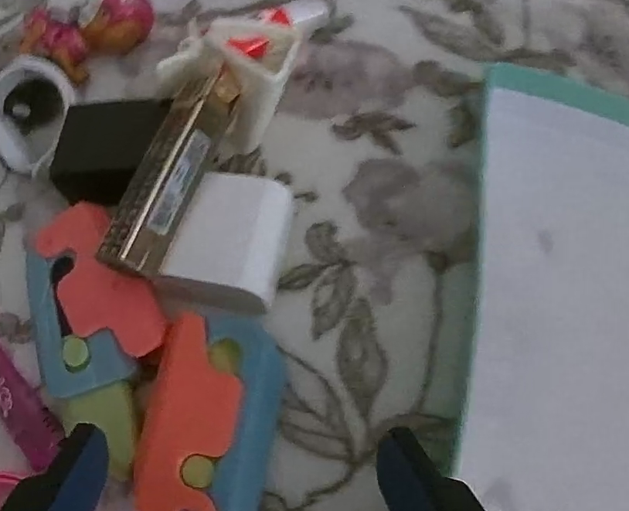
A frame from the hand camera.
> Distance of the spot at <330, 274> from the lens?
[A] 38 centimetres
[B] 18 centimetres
[B]
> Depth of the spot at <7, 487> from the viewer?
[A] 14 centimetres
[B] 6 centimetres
[A]
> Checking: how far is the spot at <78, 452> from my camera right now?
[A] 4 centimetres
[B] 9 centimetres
[B]
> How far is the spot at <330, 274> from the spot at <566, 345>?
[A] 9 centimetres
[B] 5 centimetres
[A]
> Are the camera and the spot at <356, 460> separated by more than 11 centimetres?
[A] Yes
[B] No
[A]
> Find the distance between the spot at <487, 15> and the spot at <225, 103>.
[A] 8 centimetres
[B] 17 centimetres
[B]
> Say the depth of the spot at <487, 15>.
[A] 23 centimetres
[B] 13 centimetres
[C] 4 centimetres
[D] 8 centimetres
[A]
